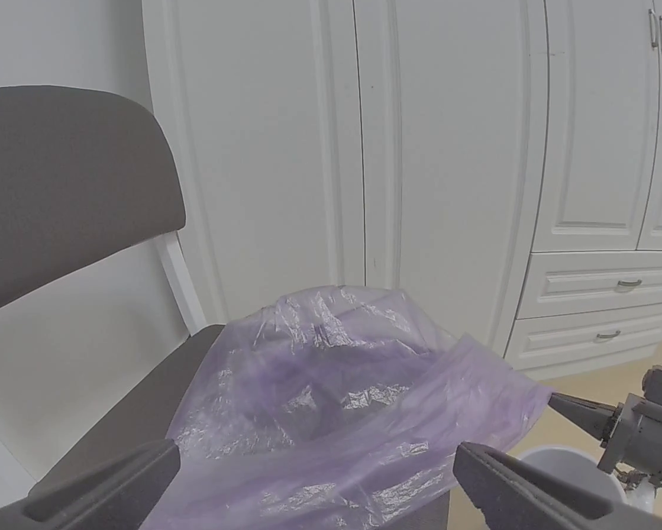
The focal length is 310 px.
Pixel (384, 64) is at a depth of 51.3 cm.
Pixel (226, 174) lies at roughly 57.8 cm from the camera.
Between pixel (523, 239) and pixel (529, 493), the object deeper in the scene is pixel (523, 239).
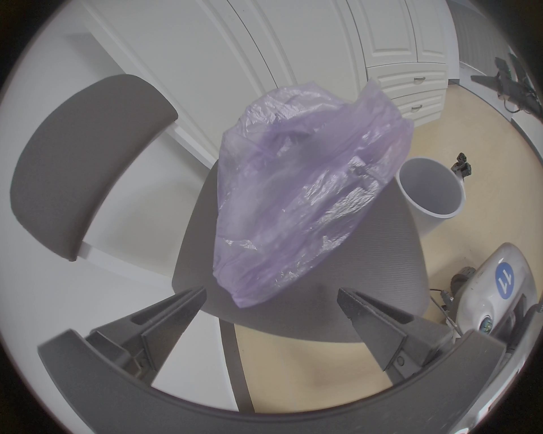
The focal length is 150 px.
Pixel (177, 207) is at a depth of 59.5 cm.
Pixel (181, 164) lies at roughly 69.3 cm from the camera.
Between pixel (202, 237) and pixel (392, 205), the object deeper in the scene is pixel (202, 237).
